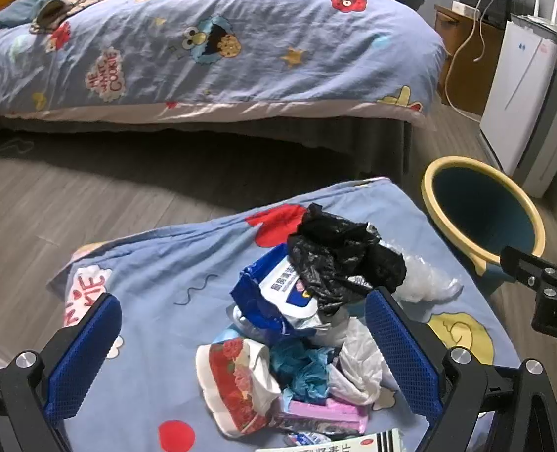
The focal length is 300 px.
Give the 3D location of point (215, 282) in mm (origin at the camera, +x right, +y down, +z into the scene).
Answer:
(-75, 68, 356)

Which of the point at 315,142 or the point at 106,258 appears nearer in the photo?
the point at 106,258

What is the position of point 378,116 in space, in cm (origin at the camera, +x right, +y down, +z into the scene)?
(18.2, -19.1, 49.9)

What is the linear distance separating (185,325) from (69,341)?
0.853 feet

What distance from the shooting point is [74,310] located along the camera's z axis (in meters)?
0.303

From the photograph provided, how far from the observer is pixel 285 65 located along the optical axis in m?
0.559

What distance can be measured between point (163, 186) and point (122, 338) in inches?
23.51

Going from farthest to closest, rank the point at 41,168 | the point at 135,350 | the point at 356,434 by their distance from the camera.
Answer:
the point at 41,168
the point at 135,350
the point at 356,434

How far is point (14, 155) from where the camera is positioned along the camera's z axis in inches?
36.91

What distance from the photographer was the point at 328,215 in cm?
31.5

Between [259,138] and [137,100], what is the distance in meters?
0.425

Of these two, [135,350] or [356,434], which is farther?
[135,350]

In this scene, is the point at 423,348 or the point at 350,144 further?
the point at 350,144

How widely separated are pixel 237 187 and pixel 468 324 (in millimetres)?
660

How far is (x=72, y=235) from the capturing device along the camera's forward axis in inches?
26.70

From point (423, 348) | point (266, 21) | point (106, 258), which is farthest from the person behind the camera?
point (266, 21)

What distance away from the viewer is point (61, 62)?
0.667 metres

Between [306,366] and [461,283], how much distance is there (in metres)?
0.246

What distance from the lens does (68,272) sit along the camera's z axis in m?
0.354

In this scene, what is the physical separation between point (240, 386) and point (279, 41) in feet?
1.993

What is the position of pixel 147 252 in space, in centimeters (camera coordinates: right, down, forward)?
(-16.4, 3.5, 35.7)

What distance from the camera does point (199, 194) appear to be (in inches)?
31.37

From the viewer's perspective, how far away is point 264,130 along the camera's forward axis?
70.4 centimetres
